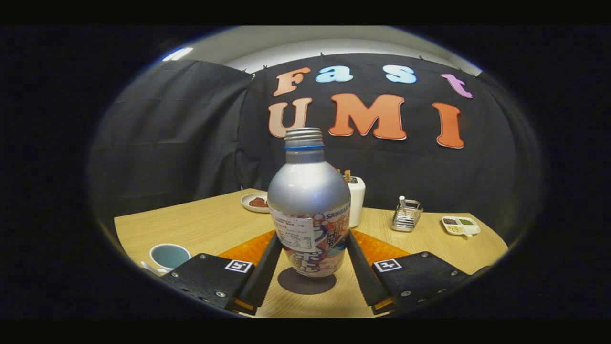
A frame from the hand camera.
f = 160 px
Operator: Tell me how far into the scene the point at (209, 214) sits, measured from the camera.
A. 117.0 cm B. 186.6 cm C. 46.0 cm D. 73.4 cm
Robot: C
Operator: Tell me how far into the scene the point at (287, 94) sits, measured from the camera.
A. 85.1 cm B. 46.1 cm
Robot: A
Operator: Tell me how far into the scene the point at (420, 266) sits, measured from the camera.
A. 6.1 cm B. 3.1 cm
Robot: A
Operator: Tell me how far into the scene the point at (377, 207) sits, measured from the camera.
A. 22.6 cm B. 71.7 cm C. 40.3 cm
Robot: B
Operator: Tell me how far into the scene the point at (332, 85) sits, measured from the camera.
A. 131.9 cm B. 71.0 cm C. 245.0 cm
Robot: B
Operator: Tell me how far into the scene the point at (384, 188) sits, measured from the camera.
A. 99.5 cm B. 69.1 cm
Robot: B
